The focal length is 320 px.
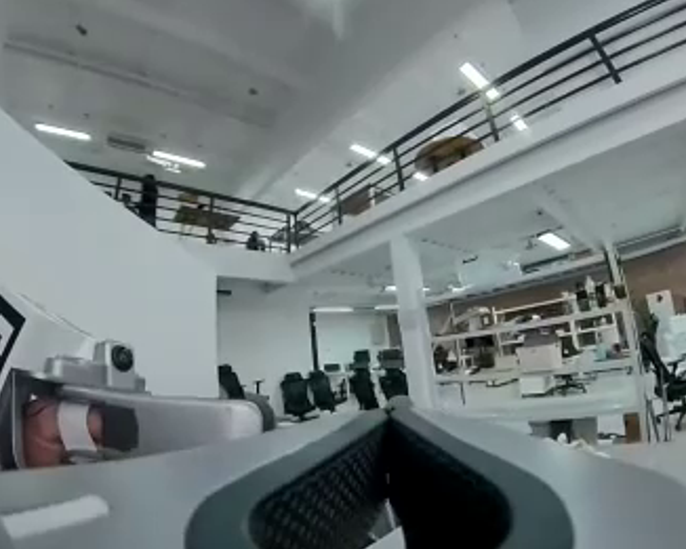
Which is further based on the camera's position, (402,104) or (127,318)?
(402,104)

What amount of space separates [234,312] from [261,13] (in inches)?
211.35

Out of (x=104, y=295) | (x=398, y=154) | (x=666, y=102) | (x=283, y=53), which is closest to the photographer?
(x=666, y=102)

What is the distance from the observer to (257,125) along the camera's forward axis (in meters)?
6.80

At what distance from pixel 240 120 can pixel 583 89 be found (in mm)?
6548

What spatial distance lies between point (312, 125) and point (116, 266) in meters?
4.47

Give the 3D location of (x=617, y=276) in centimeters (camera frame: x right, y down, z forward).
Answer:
(212.7, 4.5, 194.6)

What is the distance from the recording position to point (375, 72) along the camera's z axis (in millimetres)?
4471

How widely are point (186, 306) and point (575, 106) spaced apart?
4.00 m

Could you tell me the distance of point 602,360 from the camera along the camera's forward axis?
6.844 feet

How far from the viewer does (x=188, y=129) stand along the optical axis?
6.57 m

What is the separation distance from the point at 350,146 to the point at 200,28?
11.871ft

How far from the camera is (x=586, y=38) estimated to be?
2.10m

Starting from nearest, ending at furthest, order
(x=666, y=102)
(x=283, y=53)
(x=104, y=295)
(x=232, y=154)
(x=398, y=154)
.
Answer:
(x=666, y=102) < (x=104, y=295) < (x=398, y=154) < (x=283, y=53) < (x=232, y=154)

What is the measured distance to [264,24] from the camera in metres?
4.54

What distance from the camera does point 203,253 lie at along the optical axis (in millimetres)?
4862

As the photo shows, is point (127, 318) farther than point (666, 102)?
Yes

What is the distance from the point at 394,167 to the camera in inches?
173.14

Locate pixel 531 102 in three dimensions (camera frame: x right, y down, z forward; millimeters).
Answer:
(1959, -1845, 2737)

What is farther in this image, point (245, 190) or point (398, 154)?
point (245, 190)

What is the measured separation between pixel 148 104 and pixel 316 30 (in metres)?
3.76

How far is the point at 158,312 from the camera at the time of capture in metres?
2.79

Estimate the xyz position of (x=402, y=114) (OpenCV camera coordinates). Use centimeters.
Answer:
(107.3, -303.0, 552.2)
